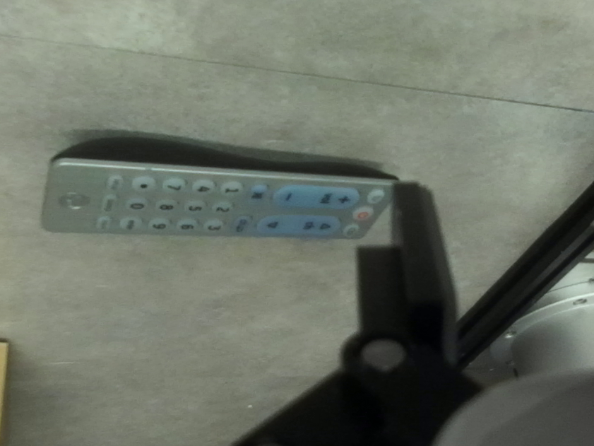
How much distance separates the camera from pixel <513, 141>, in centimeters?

Close to 35.8 cm.

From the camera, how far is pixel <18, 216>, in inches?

14.4 in or so.

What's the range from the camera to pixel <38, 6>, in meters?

I'd estimate 0.266 m.

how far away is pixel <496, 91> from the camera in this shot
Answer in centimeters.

Somewhere near 32.6 cm.

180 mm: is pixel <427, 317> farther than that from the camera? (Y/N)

N

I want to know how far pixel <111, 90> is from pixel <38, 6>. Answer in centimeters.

~4.6 cm

